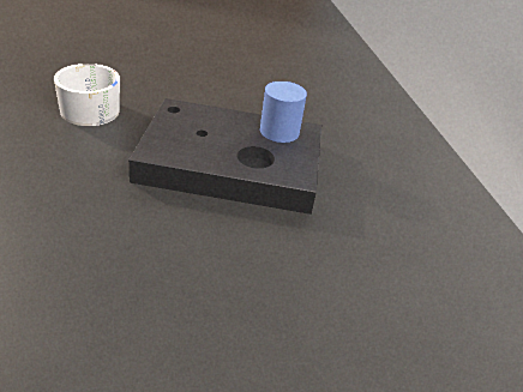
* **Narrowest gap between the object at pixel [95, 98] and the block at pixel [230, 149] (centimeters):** 4
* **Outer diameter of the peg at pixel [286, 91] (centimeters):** 3
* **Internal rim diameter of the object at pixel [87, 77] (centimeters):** 5
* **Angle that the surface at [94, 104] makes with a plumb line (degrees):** 3
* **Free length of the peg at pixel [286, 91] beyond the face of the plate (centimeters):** 4
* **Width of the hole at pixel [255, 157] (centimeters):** 3
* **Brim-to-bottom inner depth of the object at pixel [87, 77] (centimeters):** 3
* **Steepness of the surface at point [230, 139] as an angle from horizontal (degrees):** 0
